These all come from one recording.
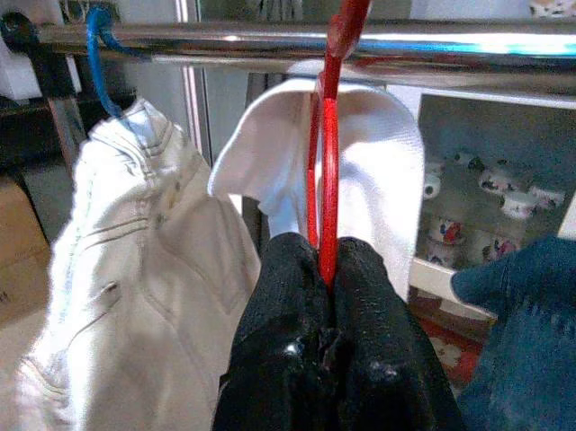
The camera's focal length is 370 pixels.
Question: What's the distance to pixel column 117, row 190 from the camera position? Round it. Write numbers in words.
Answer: twenty-one centimetres

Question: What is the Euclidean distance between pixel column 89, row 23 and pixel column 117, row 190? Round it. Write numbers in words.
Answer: nine centimetres

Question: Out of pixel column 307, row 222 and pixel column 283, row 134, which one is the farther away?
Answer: pixel column 283, row 134

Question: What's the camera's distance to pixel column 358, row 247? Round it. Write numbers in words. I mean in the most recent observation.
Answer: nine centimetres

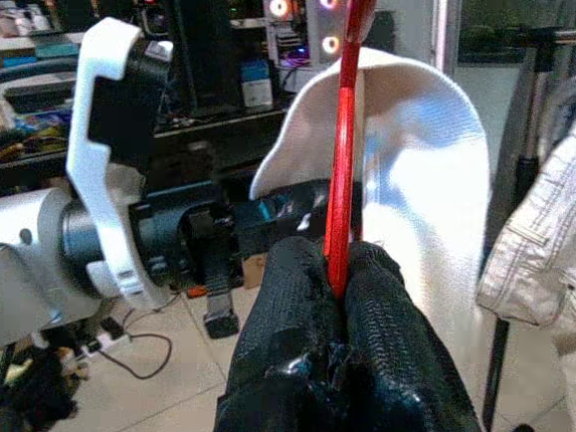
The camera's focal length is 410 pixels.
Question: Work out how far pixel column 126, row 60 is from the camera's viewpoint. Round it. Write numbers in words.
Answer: thirteen centimetres

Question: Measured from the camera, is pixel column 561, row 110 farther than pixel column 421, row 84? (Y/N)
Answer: Y

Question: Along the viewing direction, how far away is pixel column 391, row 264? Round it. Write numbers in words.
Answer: eight centimetres

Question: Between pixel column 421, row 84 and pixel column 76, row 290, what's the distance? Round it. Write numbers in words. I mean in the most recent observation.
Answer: seventeen centimetres

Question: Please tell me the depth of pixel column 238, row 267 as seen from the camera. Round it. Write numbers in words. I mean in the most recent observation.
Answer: eighteen centimetres

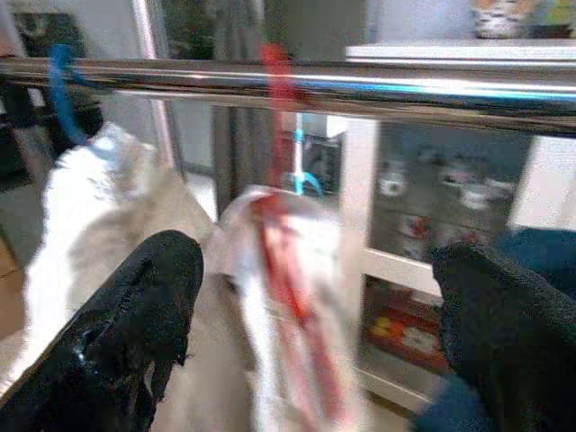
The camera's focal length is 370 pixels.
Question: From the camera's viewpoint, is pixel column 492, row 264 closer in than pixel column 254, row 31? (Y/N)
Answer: Y

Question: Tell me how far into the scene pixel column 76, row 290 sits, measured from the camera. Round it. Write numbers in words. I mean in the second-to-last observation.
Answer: eighteen centimetres

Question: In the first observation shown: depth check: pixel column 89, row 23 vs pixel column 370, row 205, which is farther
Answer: pixel column 89, row 23

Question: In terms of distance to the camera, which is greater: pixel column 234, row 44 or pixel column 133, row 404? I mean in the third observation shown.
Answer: pixel column 234, row 44

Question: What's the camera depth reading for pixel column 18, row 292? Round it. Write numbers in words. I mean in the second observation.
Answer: seventeen centimetres

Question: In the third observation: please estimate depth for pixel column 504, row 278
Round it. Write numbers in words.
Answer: eight centimetres

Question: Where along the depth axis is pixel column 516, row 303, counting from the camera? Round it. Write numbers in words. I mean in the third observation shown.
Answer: seven centimetres

